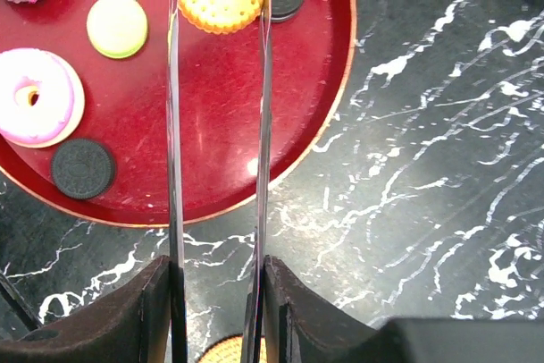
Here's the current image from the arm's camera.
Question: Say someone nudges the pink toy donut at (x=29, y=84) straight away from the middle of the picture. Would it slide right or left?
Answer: left

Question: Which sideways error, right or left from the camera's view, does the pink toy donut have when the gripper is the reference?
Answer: left

